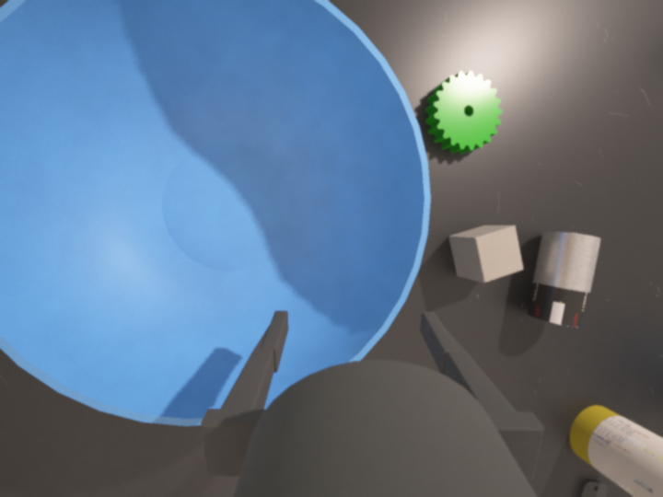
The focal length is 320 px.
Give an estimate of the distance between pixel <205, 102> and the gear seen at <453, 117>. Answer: approx. 5.9 in
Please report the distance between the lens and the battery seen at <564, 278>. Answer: approx. 8.4 in
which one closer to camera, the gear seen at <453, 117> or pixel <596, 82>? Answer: the gear seen at <453, 117>
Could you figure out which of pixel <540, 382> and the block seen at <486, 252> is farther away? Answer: pixel <540, 382>
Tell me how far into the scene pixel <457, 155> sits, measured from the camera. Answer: approx. 8.7 in
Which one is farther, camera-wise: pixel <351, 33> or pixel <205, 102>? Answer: pixel <205, 102>
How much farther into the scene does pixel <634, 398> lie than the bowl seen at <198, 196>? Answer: approx. 3.4 in
